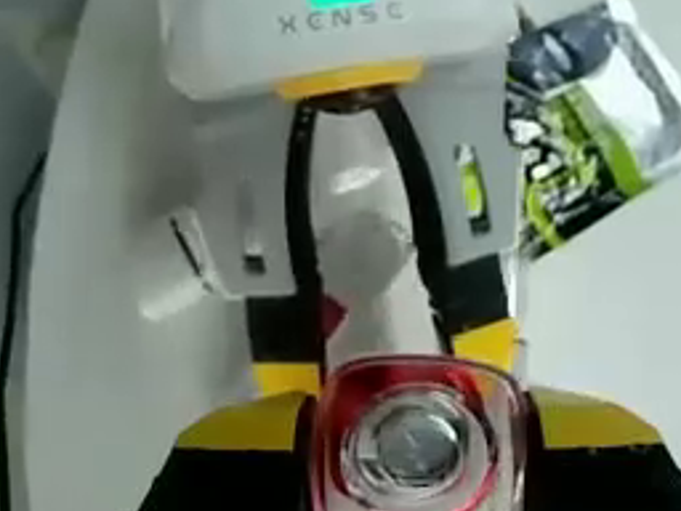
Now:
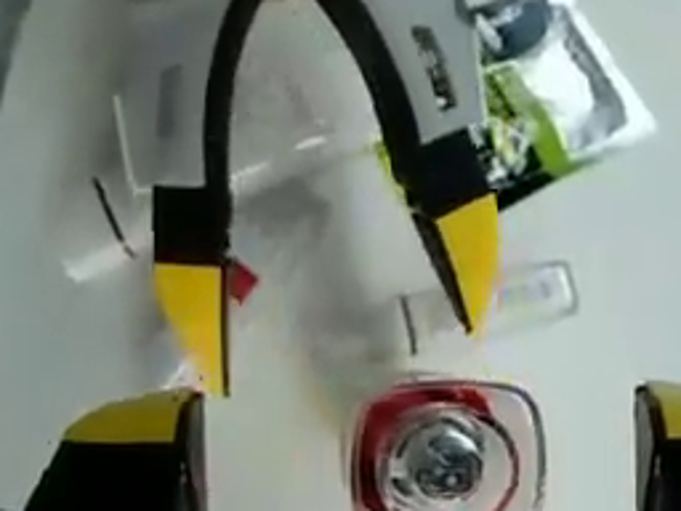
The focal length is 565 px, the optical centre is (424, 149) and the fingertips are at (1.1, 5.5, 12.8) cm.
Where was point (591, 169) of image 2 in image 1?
[661, 186]
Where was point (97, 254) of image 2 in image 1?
[173, 294]
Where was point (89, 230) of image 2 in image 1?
[162, 271]
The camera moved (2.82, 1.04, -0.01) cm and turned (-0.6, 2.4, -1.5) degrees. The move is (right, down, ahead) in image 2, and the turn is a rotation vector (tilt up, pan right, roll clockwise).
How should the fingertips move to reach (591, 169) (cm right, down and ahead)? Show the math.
Same point in image 1: (661, 186)
Lens distortion: too large to triangulate
Depth ≈ 31.2 cm
Right of the camera ≈ 9.5 cm
Down from the camera ≈ 1.1 cm
Offset = (right, down, depth) − fingertips = (9.5, 1.1, 31.2) − (1.1, 5.5, 12.8) = (8.4, -4.4, 18.4) cm
Between the fingers? no
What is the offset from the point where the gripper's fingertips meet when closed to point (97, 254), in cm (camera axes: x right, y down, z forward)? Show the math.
Same point in image 1: (173, 294)
Lens distortion: too large to triangulate
Depth ≈ 22.5 cm
Right of the camera ≈ -15.1 cm
Down from the camera ≈ 4.8 cm
Offset = (right, down, depth) − fingertips = (-15.1, 4.8, 22.5) − (1.1, 5.5, 12.8) = (-16.2, -0.7, 9.7) cm
Between the fingers? no
